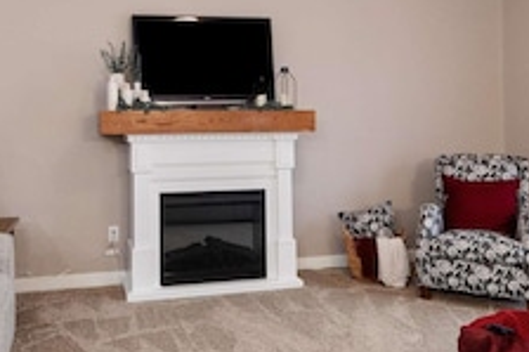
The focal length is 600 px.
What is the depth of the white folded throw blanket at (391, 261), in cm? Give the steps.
Edges: (392, 235), (394, 288)
Physical span ≈ 35.6 cm
Span in the image = sqrt((394 - 392)^2 + (288 - 235)^2) = 53 px
Distance = focal length * physical span / span in the image = 600 * 35.6 / 53 = 403.0 cm
